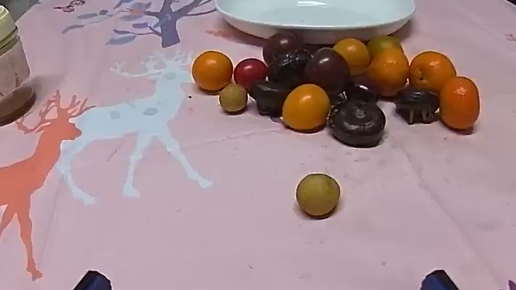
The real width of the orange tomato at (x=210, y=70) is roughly 3.7 cm.
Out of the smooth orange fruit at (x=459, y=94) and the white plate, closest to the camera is the smooth orange fruit.
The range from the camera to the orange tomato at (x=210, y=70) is 33.2 cm.
